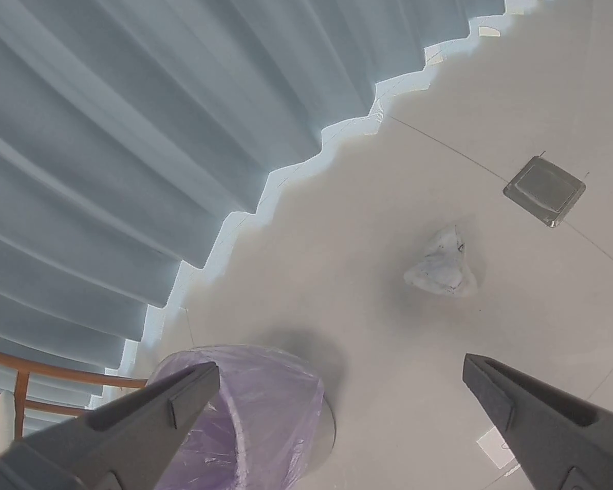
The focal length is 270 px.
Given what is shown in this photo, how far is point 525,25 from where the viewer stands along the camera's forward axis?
1.579 ft

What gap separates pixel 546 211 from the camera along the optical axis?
0.337m

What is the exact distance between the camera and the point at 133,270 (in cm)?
67.8

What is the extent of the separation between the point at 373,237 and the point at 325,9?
1.615ft

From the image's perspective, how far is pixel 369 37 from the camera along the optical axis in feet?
1.791

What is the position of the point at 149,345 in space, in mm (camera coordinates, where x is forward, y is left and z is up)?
(795, 521, -327)

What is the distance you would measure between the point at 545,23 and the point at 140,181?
1224 millimetres

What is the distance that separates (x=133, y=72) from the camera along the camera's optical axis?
40.3 centimetres

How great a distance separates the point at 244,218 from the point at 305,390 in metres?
0.564

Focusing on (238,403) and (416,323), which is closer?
(238,403)

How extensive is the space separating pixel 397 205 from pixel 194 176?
0.467 metres

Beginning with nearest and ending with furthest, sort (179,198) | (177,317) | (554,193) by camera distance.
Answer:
(554,193)
(179,198)
(177,317)

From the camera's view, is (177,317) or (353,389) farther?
(177,317)

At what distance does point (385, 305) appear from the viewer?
44.6cm

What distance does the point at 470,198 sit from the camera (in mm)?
433

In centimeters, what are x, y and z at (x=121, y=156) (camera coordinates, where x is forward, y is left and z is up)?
(52.0, 41.7, 19.0)

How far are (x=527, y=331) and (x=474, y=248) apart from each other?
161 mm

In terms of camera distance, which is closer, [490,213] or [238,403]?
[238,403]

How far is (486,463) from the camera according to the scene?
0.836 feet

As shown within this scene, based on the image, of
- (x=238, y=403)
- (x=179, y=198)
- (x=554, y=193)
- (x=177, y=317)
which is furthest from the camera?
(x=177, y=317)

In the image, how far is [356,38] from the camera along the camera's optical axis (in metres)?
0.542

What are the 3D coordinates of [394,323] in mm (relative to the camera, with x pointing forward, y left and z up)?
(424, -147, -135)

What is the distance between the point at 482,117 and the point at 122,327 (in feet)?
3.773
